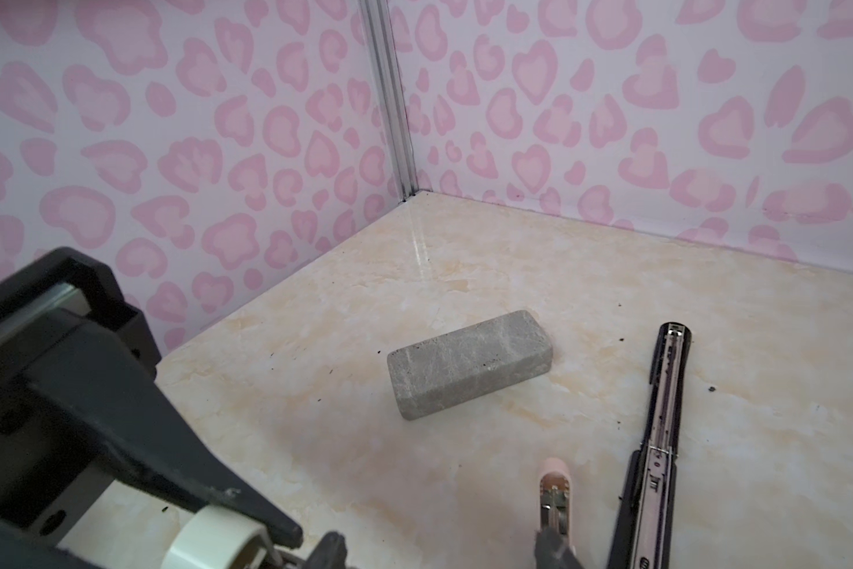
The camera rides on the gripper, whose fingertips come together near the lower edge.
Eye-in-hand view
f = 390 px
### Please tell me the depth of the grey speckled block as seen from the camera.
I'd say 37.6 centimeters.

### How far am I from the small pink stapler at 553,492, measured at the fingertips?
The fingertips are 17.7 centimeters from the small pink stapler at 553,492.

### The small cream stapler at 203,558: left or right of the hand?
Left, that's it.

### Report the depth value at the small cream stapler at 203,558.
Around 9.4 centimeters.

### What's the fingertip-to-target distance if the target is the black stapler at 660,439?
It measures 26.9 centimeters.

### how much do we shift the wrist sideways to center the fingers on the grey speckled block
3.4 centimeters to the right, roughly.

